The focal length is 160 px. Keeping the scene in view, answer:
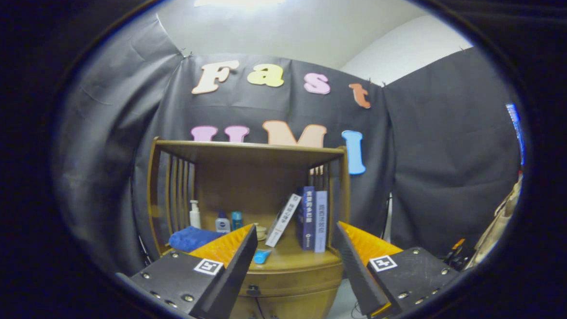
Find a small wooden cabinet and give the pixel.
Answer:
[292,294]

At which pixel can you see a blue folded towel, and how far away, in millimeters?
[192,238], 375 millimeters

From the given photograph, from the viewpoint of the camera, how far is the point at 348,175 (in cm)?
41.3

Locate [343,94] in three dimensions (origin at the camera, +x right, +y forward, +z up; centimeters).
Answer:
(42.0, 98.6, 54.1)

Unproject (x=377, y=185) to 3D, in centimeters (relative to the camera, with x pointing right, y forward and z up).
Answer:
(58.2, 85.2, -18.2)

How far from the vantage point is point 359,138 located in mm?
910

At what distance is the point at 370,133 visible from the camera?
95.4cm

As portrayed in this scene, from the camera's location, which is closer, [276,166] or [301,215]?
[301,215]

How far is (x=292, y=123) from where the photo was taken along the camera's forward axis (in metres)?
0.830

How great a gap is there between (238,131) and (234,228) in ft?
1.711

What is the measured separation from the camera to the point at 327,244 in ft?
1.427

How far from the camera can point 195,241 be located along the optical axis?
1.185 ft

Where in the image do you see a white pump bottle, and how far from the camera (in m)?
(195, 214), 0.520 m

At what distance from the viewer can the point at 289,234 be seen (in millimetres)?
641

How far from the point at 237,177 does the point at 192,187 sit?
8.33 inches

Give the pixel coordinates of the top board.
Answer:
(246,149)

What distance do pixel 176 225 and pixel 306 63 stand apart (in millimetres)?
1344

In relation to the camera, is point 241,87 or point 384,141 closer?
point 241,87

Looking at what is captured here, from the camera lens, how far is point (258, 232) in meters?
0.544

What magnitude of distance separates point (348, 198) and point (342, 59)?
2.346m

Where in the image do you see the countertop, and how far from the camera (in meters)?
(292, 261), 0.379 meters

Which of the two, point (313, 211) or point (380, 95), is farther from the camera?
point (380, 95)

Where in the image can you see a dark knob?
(253, 290)
